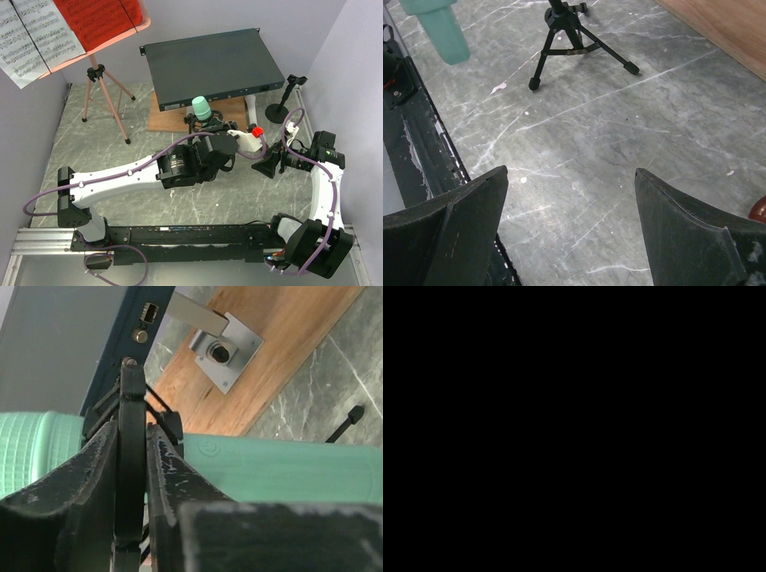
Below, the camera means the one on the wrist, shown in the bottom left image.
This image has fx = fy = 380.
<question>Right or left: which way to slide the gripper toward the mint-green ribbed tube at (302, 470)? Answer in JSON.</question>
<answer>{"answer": "right"}</answer>
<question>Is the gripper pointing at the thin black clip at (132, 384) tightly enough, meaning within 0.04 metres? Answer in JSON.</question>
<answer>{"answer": true}</answer>
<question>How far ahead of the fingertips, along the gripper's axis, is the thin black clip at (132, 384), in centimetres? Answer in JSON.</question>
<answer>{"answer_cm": 0.9}</answer>
